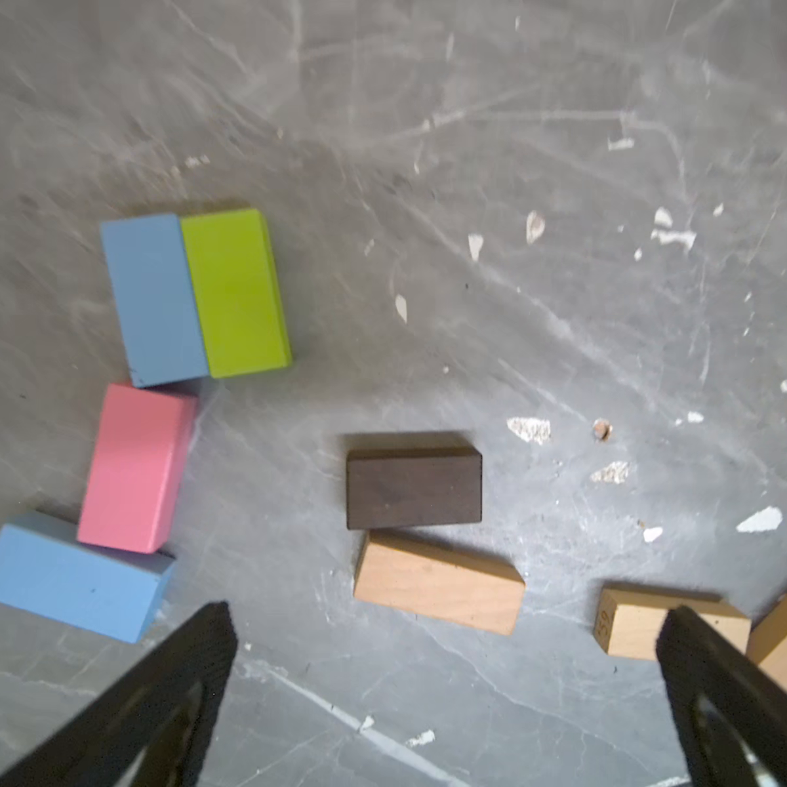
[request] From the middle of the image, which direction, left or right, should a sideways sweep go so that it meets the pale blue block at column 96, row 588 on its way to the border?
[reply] Left
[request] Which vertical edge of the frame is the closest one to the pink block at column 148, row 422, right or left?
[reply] Left
